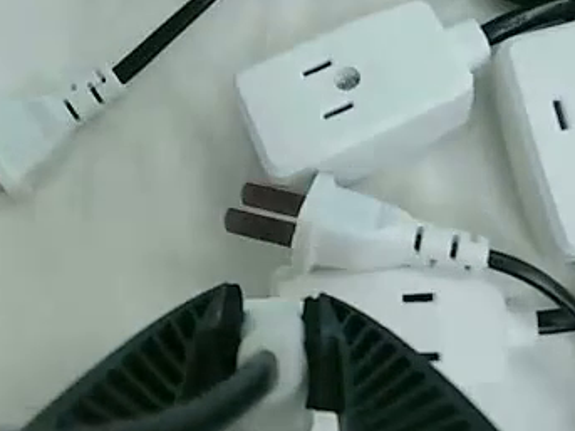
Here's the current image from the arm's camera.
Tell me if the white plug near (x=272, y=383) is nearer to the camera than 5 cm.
Nope.

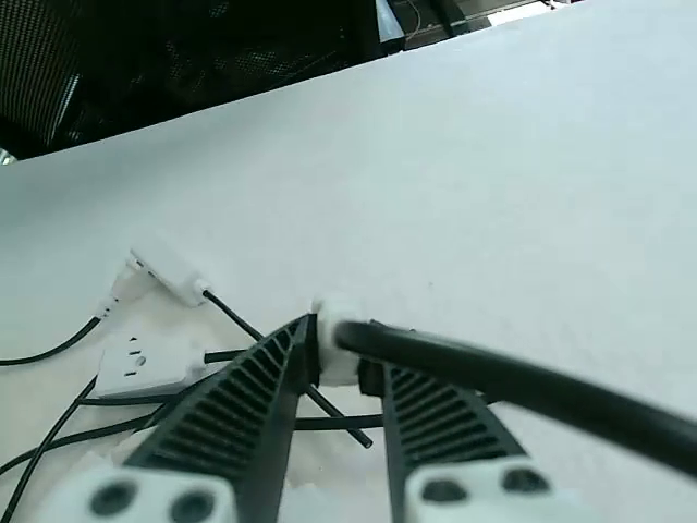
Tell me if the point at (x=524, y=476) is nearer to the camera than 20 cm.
Yep.

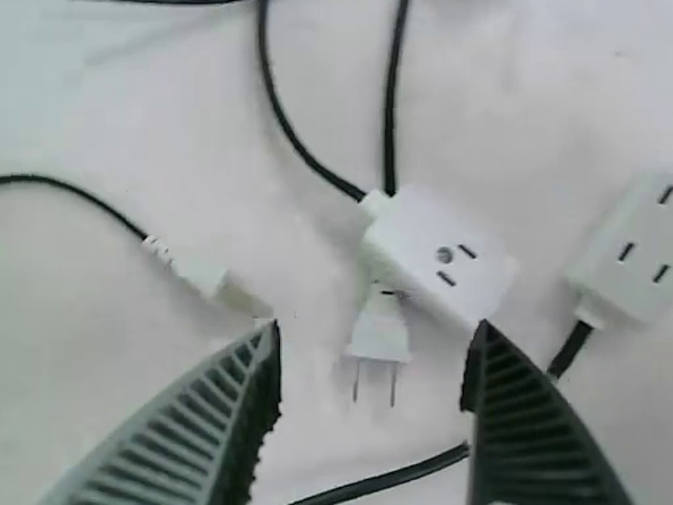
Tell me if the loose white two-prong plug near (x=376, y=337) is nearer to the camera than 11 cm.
Nope.

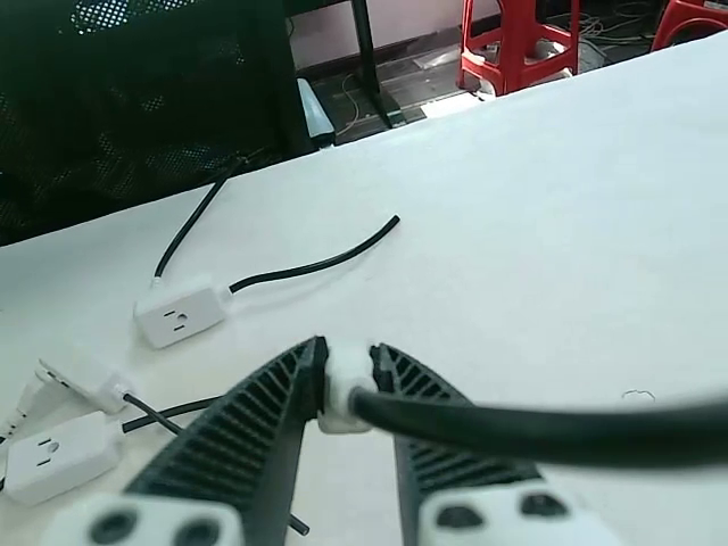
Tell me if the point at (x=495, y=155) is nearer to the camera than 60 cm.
Yep.

